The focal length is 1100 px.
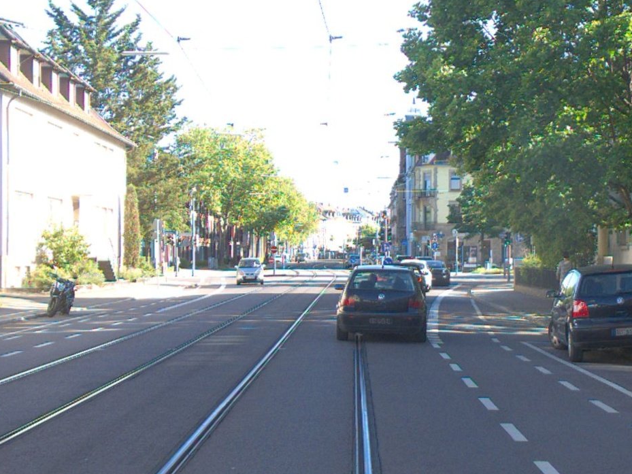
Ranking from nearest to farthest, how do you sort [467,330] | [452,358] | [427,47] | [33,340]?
[452,358]
[33,340]
[467,330]
[427,47]

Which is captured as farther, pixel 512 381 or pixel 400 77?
pixel 400 77

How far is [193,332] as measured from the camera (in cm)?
2318

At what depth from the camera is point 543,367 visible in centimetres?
1595

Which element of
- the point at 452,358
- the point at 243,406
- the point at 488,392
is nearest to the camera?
the point at 243,406

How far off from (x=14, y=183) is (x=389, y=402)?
112 feet

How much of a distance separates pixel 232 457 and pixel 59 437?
188 centimetres

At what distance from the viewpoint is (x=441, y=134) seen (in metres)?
29.1

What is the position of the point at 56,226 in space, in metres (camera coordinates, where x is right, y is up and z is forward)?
(-10.77, 0.43, 46.55)

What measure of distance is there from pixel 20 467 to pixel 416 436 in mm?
3317

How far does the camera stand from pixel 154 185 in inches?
2707

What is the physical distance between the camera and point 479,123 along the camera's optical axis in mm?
26756

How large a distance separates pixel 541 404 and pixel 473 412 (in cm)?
95

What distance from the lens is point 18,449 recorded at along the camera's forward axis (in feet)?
29.8

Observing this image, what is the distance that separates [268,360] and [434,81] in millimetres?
11408

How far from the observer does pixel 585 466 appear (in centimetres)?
822

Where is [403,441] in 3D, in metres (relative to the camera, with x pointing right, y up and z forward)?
(0.74, -1.65, 9.28)

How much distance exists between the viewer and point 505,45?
3148cm

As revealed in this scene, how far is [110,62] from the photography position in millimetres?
67535

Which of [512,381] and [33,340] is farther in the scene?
[33,340]

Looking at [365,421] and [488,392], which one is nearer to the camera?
[365,421]

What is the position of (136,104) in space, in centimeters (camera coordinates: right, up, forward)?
(-1057, 747, 6590)

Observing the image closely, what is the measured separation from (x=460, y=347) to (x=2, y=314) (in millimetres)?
16399
